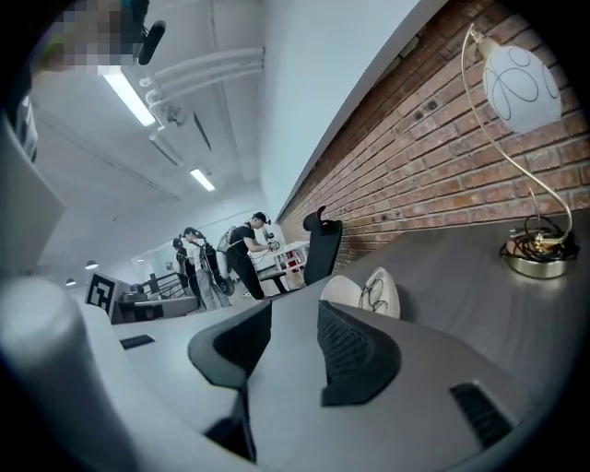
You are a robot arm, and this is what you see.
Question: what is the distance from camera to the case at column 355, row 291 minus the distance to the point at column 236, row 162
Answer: -10.1 feet.

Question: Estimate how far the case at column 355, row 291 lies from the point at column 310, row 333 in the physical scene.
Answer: 0.4 feet.

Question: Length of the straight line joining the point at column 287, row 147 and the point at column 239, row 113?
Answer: 5.1 feet.

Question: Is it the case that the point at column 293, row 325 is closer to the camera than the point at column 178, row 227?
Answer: Yes.

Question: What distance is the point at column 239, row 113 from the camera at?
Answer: 6.1 feet.

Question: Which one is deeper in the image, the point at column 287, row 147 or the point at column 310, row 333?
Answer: The point at column 287, row 147.

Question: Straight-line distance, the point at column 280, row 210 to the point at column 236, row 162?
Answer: 6.5 feet.

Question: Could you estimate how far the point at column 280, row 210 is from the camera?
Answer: 9.5 feet.

